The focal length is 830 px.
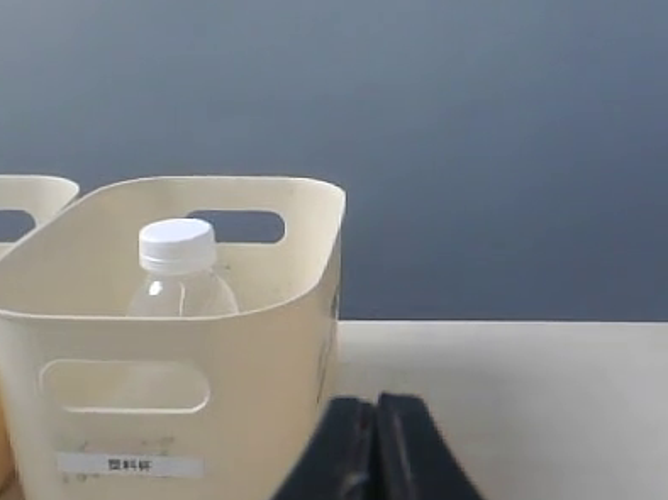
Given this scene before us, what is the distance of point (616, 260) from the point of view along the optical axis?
3.312ft

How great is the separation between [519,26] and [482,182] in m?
0.183

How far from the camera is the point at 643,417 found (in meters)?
0.555

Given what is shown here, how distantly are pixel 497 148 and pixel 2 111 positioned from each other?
571 millimetres

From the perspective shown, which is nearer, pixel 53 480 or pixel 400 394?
pixel 53 480

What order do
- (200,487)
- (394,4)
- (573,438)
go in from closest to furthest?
(200,487) → (573,438) → (394,4)

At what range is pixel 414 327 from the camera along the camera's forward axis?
69.7 centimetres

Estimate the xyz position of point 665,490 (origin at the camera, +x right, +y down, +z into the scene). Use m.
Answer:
(0.192, 0.140, 0.481)

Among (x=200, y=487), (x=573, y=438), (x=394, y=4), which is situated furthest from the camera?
(x=394, y=4)

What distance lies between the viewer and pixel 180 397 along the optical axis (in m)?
0.564

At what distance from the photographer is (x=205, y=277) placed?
0.461 meters

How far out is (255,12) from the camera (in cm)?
92.9

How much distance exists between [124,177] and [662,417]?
676 mm

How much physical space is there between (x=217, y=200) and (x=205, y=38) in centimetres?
38.6

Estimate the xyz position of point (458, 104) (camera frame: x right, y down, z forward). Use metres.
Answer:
(0.143, -0.168, 0.951)

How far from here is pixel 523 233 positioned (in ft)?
3.281

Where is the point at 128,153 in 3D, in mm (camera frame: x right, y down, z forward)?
(-240, -113, 991)

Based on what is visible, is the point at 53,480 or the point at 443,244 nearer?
the point at 53,480

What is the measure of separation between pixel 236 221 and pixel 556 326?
423mm

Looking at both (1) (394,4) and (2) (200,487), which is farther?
(1) (394,4)

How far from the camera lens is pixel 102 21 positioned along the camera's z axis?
94.1 centimetres

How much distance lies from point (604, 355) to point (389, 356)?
16.6 centimetres

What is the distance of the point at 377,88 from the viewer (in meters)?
0.950
